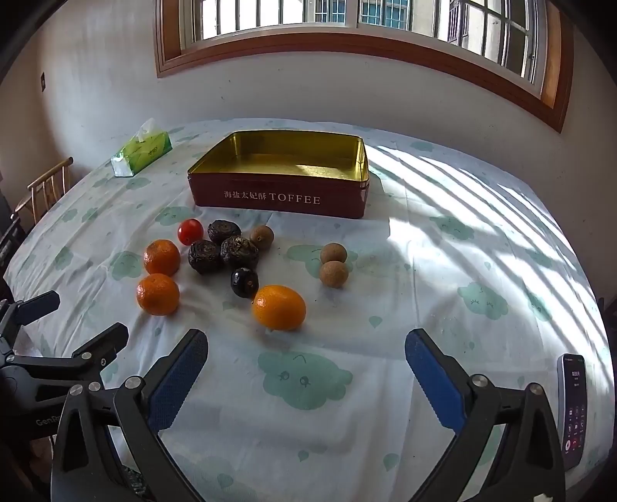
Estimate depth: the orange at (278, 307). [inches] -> Approximately 7 in.
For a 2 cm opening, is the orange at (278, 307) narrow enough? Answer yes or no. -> no
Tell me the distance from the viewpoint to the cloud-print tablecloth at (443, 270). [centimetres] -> Around 23 cm.
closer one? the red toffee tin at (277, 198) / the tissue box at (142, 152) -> The red toffee tin, I think.
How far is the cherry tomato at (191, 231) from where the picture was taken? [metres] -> I'd estimate 0.23 m.
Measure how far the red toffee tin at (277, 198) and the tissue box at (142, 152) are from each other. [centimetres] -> They're about 38 cm apart.
